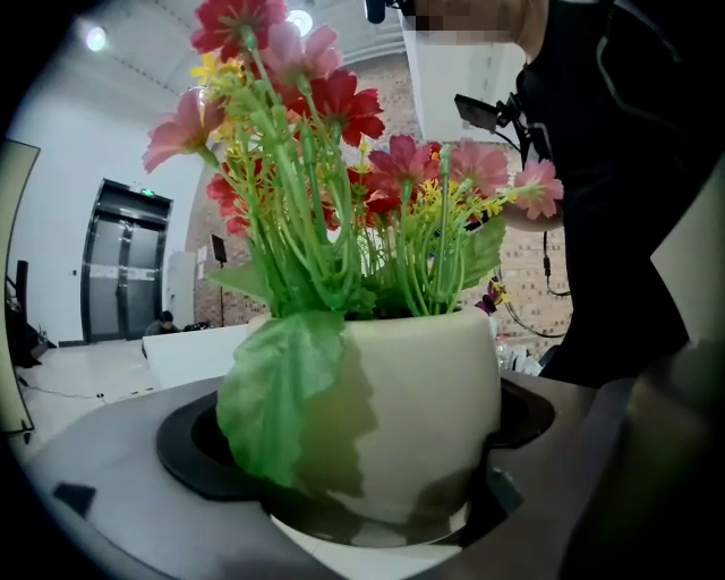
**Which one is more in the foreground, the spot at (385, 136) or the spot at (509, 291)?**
the spot at (509, 291)

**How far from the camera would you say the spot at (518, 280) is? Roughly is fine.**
1.3 m

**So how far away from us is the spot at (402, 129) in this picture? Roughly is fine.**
1.6 m

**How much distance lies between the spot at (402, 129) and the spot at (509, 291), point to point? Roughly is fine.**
2.2 m

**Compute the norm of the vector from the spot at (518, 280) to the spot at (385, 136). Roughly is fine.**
2.2 m

